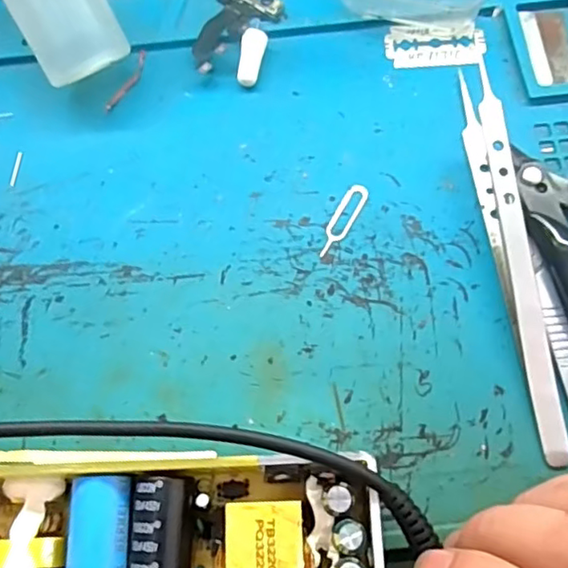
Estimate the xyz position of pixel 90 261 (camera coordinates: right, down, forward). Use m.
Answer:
(-0.074, -0.008, 0.227)

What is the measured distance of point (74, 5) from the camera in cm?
22.7

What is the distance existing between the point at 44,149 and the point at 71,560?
15.6 centimetres

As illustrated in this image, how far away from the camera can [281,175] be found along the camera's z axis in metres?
0.237

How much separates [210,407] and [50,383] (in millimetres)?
59

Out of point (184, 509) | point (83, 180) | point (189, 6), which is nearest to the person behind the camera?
point (184, 509)

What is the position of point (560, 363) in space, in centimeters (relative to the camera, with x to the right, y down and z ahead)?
(9.7, 2.8, 20.8)

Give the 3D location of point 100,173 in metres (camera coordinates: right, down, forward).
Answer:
(-0.074, -0.045, 0.240)

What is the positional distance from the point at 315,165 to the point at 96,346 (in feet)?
0.359

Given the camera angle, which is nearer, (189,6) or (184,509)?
(184,509)

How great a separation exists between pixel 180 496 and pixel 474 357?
0.365 ft

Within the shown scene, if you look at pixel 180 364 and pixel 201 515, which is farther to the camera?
pixel 180 364

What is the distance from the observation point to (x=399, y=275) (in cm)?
22.3

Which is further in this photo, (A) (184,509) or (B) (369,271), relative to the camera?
(B) (369,271)

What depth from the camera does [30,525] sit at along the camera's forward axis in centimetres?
18.0

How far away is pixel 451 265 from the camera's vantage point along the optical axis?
22.3cm

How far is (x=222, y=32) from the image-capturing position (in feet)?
0.835

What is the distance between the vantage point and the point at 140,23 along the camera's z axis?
10.14 inches

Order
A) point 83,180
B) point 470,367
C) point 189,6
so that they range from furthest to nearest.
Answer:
point 189,6, point 83,180, point 470,367

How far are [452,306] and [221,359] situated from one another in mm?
87

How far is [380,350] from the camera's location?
0.699ft

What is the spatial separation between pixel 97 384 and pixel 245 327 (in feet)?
0.185

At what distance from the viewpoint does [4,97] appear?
252 millimetres
